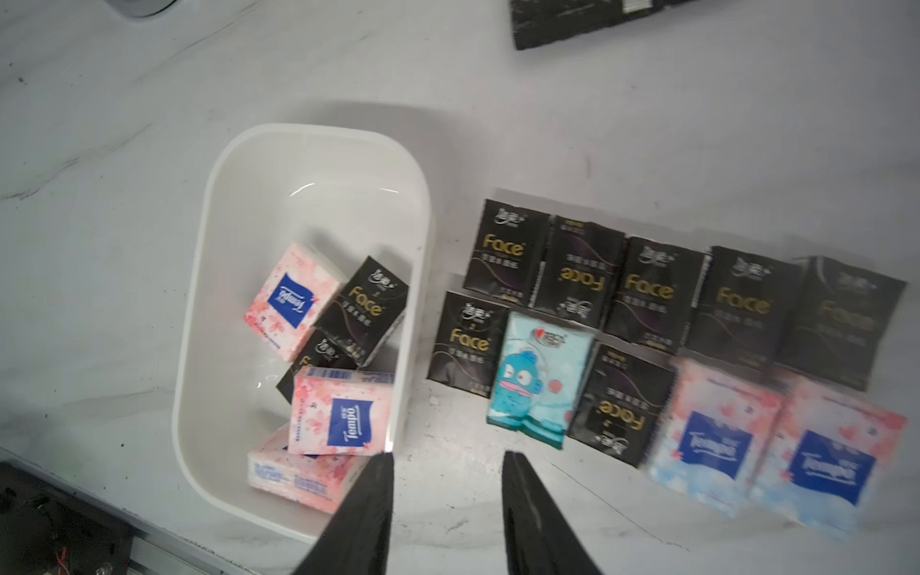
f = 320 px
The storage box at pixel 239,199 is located 24.8 centimeters from the end effector's fingertips.
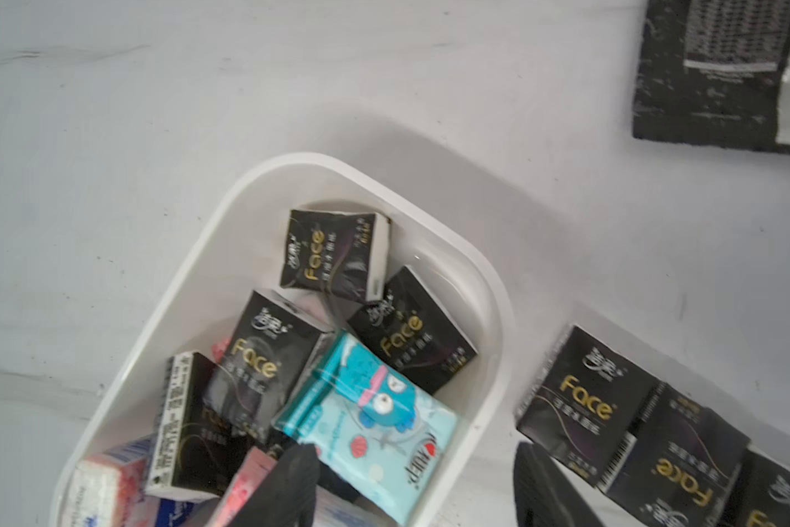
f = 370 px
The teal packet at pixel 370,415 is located 8.6 centimeters from the end effector's fingertips.
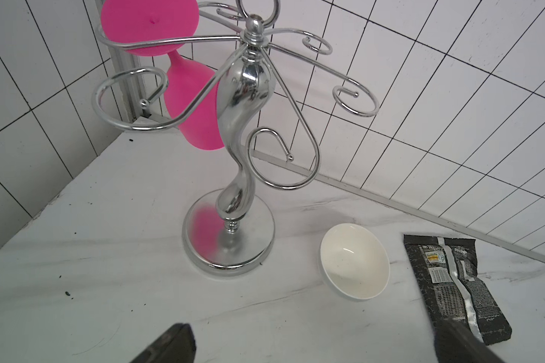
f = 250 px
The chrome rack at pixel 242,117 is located 19.9 centimeters from the end effector's fingertips.
